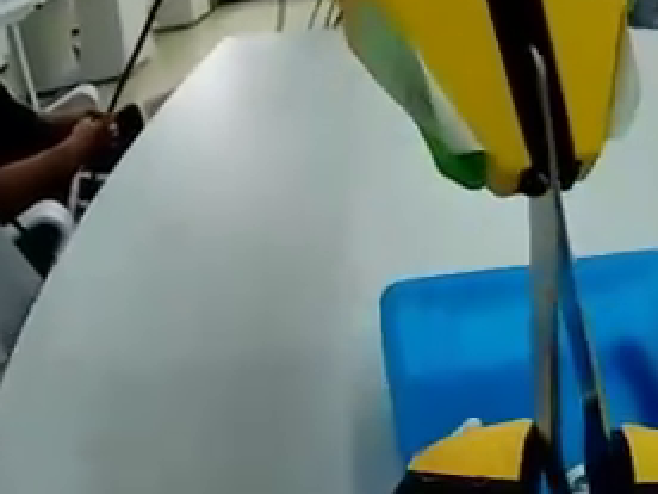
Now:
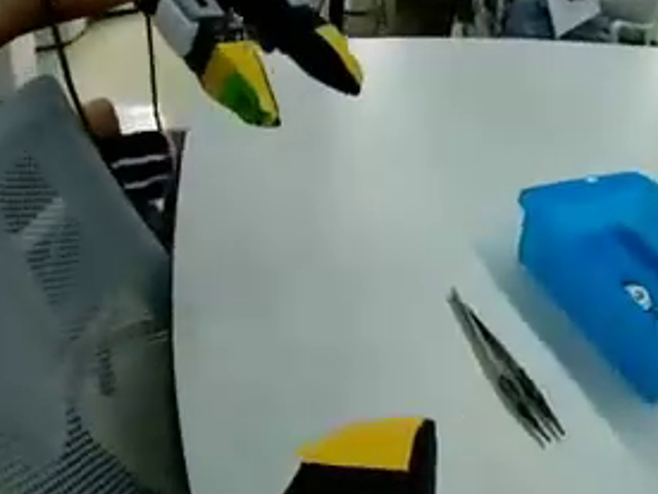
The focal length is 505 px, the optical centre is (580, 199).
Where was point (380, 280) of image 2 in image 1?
[194, 384]
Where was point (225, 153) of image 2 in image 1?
[152, 165]
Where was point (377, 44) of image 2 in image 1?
hidden
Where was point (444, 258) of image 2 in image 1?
[295, 366]
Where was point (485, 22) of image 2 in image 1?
hidden
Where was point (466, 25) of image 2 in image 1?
hidden
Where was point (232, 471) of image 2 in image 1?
out of view
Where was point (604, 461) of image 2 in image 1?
out of view
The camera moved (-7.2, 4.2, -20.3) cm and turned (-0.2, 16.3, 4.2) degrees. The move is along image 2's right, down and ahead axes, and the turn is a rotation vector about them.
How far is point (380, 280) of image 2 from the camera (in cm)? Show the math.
Match in image 1: (194, 384)
Lens distortion: too large to triangulate
Estimated depth ≈ 31.4 cm
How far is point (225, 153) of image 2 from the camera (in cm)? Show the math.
Match in image 1: (152, 165)
Lens distortion: too large to triangulate
Estimated depth ≈ 38.6 cm
